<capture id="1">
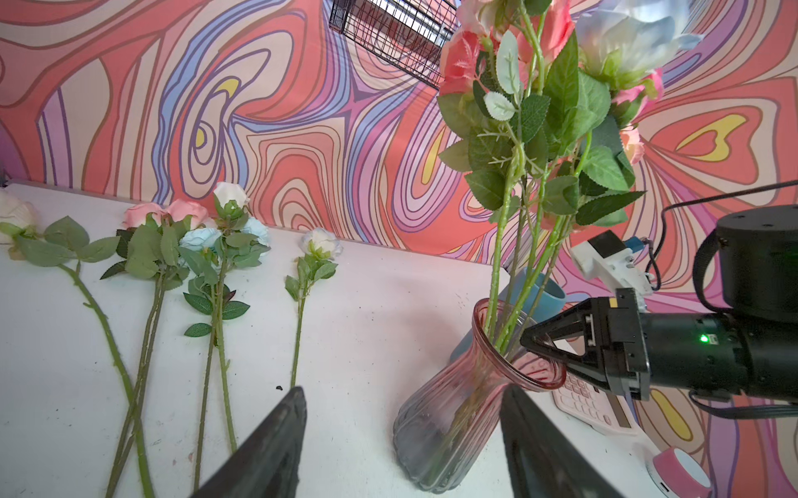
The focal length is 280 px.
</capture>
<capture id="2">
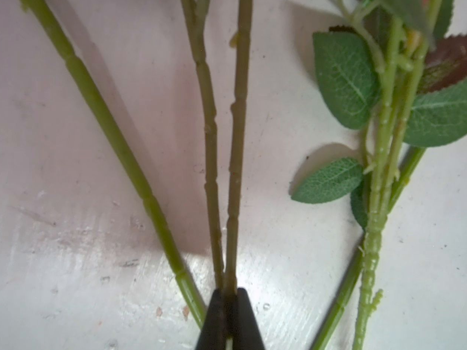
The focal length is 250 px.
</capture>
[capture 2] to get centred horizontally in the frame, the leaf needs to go left.
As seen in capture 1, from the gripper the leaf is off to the right.
